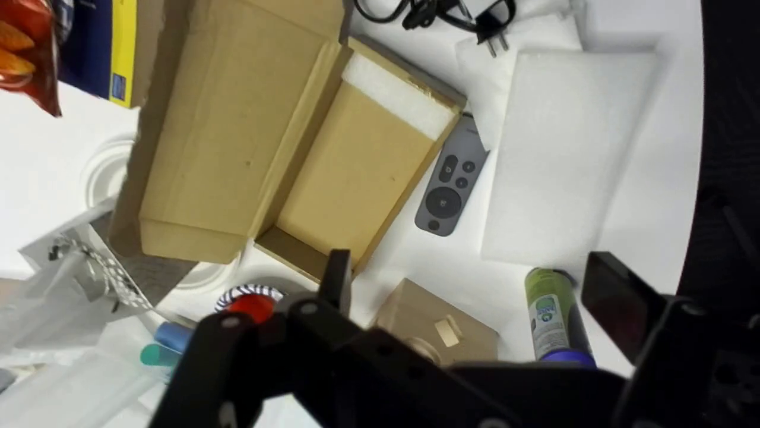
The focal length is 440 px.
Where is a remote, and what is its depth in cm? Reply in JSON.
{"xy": [448, 183], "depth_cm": 46.5}
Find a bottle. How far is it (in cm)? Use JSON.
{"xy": [552, 321], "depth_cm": 41.6}
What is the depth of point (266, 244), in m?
0.508
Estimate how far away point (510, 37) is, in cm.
38.5
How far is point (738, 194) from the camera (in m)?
1.154
